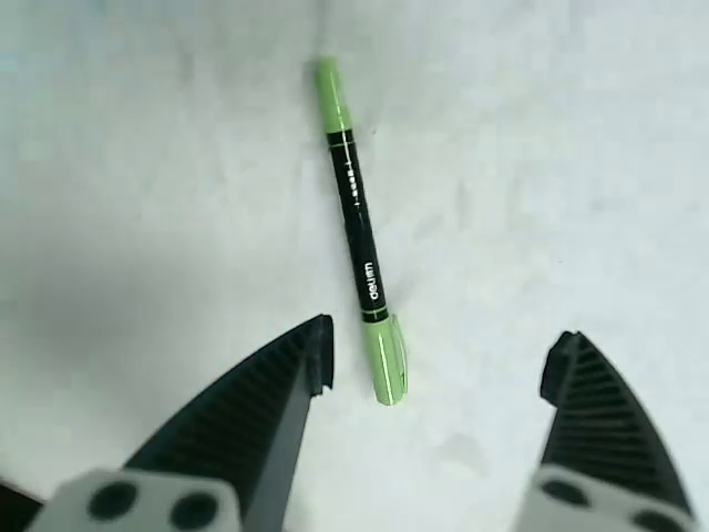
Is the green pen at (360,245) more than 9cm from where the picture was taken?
Yes.
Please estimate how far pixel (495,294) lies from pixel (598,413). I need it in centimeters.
10.8cm.
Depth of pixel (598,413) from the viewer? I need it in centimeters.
9.6cm.
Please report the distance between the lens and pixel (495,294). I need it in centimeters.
20.3cm.
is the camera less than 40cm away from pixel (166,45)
Yes.
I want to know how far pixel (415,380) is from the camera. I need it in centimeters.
22.0cm.
